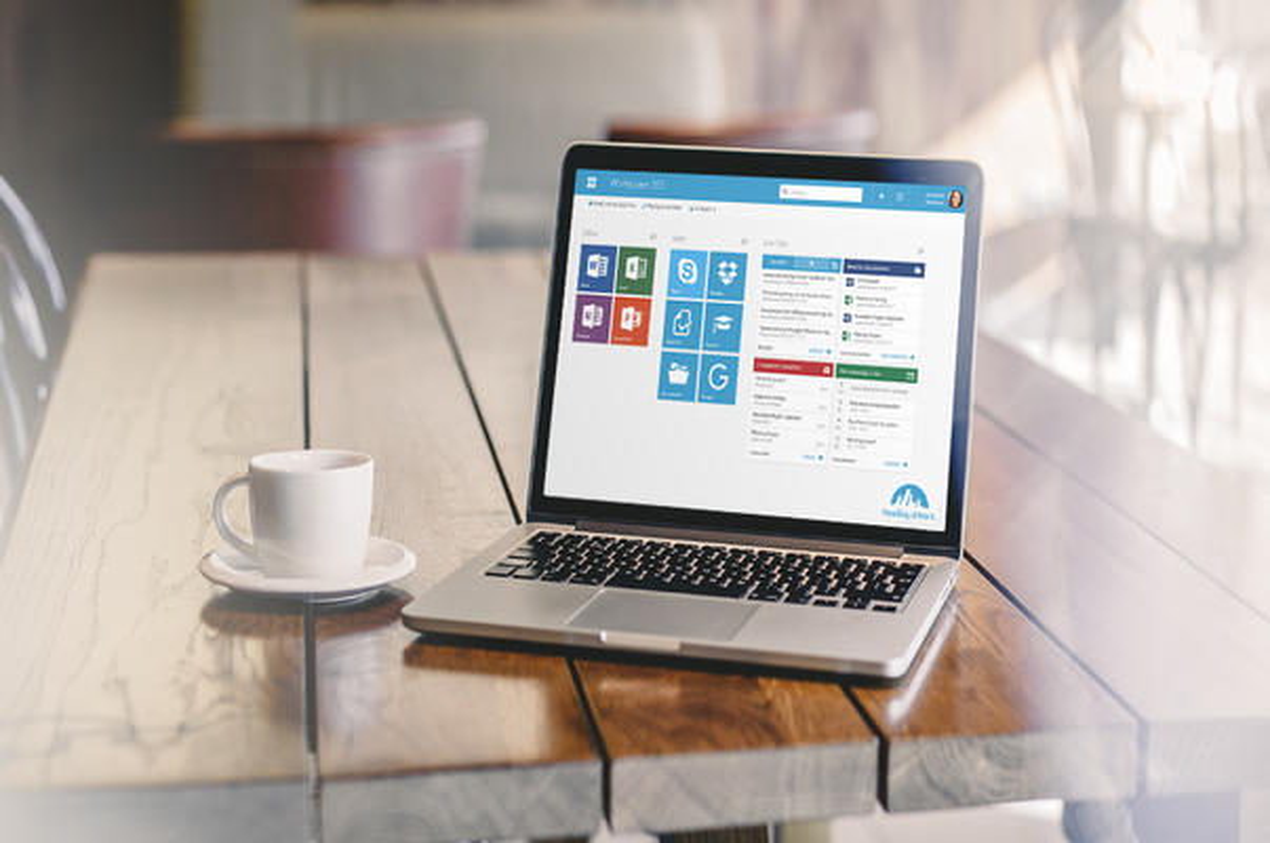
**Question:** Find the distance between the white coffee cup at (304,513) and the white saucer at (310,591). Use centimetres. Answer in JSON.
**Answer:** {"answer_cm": 5}

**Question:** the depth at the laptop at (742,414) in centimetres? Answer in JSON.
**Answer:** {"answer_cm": 137}

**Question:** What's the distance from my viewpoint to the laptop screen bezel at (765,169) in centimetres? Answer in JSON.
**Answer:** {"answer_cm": 140}

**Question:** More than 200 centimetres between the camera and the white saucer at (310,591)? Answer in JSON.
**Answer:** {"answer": false}

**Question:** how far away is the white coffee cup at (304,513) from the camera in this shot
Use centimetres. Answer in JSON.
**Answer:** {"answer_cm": 126}

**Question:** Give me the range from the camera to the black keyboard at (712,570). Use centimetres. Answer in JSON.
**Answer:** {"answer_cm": 130}

